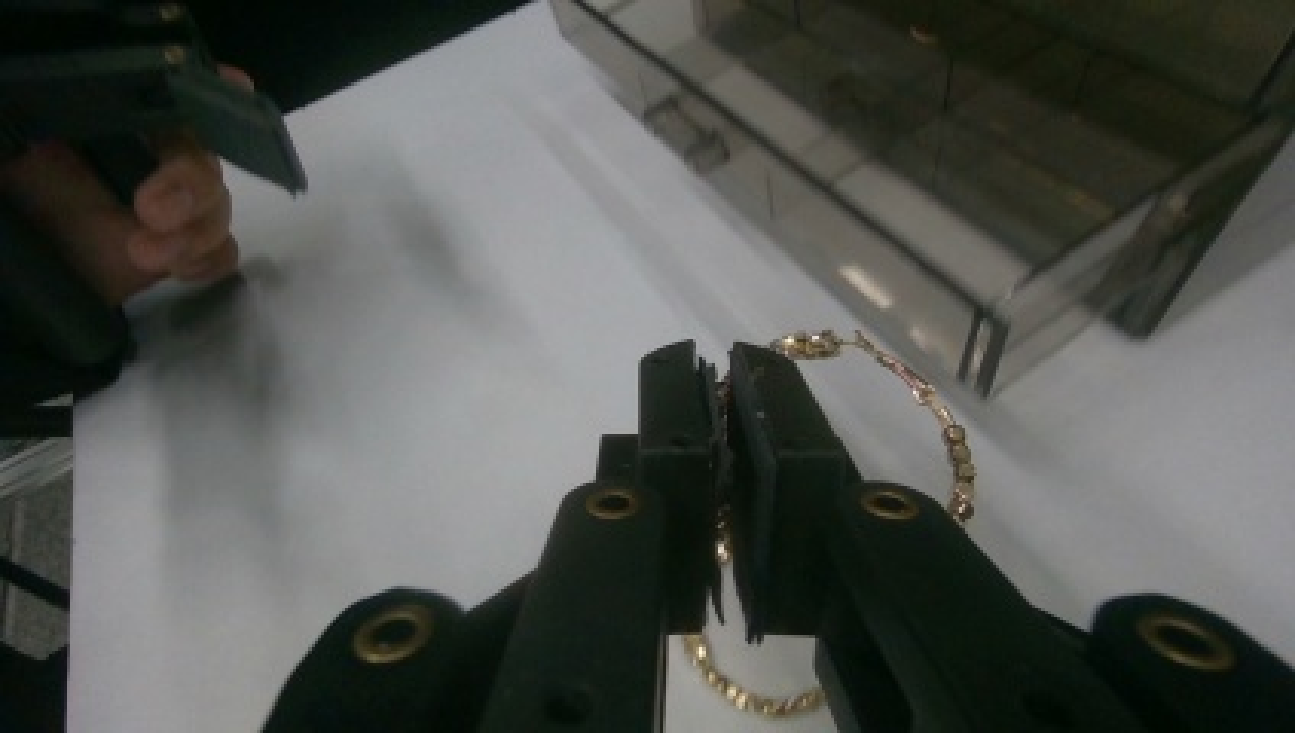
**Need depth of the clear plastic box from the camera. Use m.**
roughly 0.206 meters

